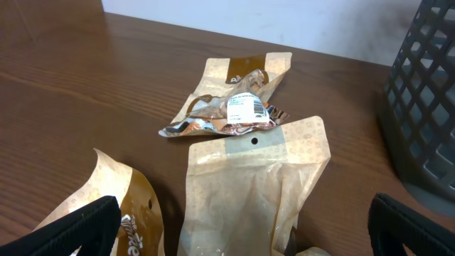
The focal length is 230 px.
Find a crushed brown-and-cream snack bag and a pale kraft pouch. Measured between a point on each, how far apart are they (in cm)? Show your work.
Crushed brown-and-cream snack bag: pixel (226, 109), depth ≈ 28.7 cm
Pale kraft pouch: pixel (252, 180), depth ≈ 20.8 cm
Gap in the image plane ≈ 7.4 cm
Depth gap = 28.7 − 20.8 = 7.9 cm
Total distance = √(gap in the image plane² + depth gap²) = √(7.4² + 7.9²) = 10.8 cm
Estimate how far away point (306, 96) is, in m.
0.398
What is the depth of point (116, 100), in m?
0.350
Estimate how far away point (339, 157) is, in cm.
29.6
